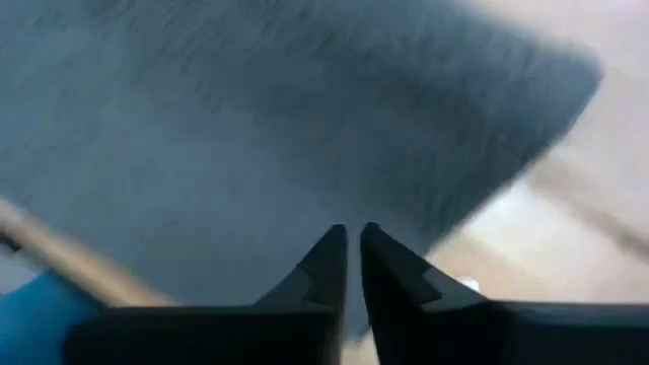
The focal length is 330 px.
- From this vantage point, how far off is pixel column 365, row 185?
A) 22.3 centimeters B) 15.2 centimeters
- B) 15.2 centimeters
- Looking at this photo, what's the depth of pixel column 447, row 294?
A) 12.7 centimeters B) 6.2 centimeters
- B) 6.2 centimeters
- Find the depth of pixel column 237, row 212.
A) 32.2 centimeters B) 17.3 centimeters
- B) 17.3 centimeters
